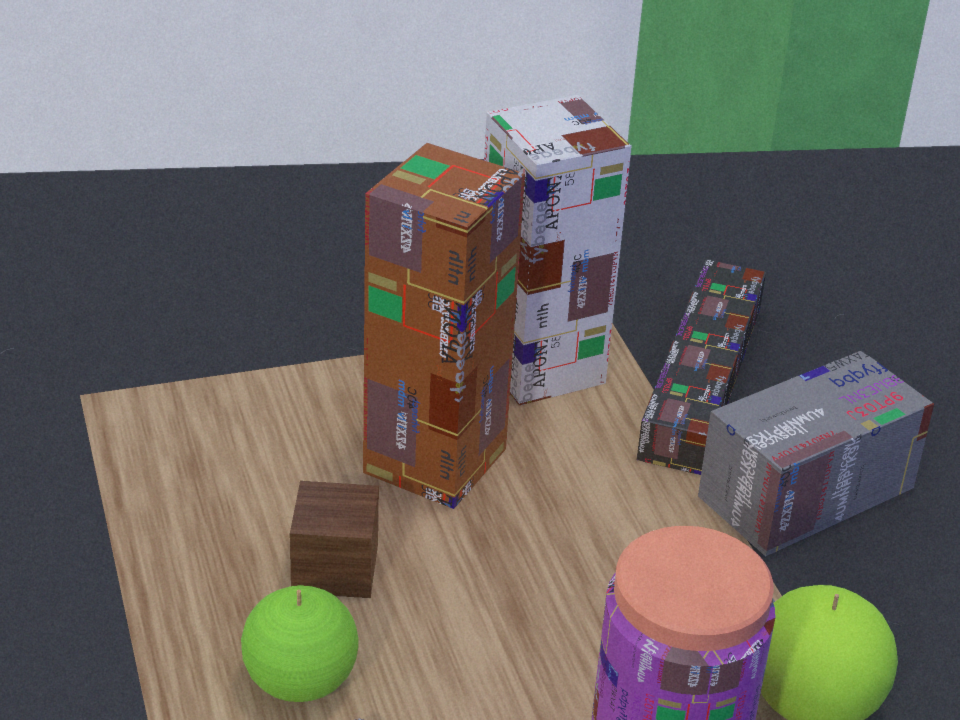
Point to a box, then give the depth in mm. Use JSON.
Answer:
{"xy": [701, 366], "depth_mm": 1248}

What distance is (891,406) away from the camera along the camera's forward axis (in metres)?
1.159

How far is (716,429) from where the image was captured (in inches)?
45.21

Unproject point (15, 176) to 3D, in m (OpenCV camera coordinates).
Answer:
(-0.382, -0.151, 1.479)

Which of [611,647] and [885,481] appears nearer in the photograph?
[611,647]

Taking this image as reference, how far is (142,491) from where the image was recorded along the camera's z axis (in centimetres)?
117.0

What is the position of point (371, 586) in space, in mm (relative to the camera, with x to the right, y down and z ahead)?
(-66, 139, 1100)

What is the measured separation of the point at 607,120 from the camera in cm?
317.3

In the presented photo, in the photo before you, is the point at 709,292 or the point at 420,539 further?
the point at 709,292

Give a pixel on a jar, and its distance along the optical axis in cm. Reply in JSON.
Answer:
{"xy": [684, 629], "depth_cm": 87.8}

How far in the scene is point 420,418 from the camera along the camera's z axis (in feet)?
3.741

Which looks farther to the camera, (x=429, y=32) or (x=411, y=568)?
(x=429, y=32)

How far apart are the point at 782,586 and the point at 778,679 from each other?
0.443ft

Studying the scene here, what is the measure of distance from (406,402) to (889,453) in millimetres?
315

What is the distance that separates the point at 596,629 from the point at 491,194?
269mm

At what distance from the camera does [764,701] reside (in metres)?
1.046

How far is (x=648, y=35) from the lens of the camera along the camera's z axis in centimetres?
268.1

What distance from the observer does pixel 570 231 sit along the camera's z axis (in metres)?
1.189

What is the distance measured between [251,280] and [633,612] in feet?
1.880
